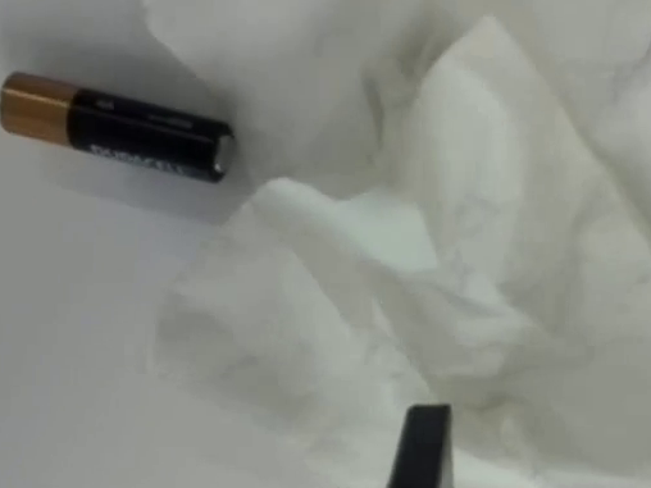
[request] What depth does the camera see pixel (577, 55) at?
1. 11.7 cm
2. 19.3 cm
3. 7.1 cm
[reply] 2
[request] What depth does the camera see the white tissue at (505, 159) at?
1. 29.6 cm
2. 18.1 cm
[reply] 2
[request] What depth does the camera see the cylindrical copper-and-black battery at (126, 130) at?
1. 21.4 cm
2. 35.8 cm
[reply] 1
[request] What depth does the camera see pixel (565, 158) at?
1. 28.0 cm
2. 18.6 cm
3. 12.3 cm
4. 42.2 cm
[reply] 2
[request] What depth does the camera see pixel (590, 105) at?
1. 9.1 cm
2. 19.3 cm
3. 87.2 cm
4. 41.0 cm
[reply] 2
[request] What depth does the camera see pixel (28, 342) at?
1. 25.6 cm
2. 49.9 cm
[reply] 1
